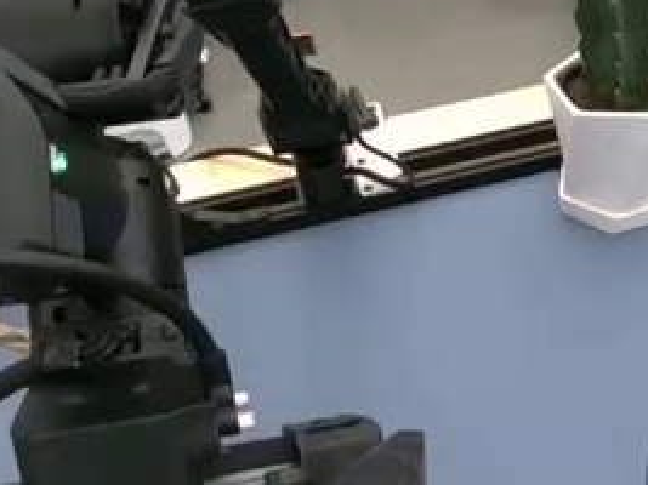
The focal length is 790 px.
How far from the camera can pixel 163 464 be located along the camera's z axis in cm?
24.6

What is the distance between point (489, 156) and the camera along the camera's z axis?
2.895 ft

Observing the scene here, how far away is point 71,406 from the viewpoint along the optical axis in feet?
0.828

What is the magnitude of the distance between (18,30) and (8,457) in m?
0.491

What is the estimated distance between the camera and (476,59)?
9.695 feet

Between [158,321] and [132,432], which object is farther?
[158,321]

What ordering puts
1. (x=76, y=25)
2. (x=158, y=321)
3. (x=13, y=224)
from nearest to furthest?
(x=13, y=224) < (x=158, y=321) < (x=76, y=25)

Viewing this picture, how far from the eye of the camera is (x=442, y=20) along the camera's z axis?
3270 millimetres

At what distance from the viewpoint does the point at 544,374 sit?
63.3 cm

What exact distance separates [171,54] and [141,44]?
1.0cm

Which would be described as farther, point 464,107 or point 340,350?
point 464,107

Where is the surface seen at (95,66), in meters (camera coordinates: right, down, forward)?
(-0.078, -0.061, 0.301)

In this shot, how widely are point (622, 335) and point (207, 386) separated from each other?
1.598ft

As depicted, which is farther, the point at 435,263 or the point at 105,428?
the point at 435,263

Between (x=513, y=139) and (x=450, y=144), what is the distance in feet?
0.238

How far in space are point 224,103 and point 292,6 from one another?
879 mm

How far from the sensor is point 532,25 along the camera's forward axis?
121.38 inches

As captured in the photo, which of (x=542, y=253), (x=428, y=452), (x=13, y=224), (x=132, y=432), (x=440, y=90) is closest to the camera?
(x=13, y=224)

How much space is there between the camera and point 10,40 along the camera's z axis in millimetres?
307

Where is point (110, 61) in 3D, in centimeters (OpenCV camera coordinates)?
(-7.3, -6.2, 30.0)

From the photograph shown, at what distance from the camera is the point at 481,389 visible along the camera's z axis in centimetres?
63.5

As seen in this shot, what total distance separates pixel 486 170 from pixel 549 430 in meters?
0.354

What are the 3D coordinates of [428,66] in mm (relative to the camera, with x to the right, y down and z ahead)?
(402, -650, 2975)
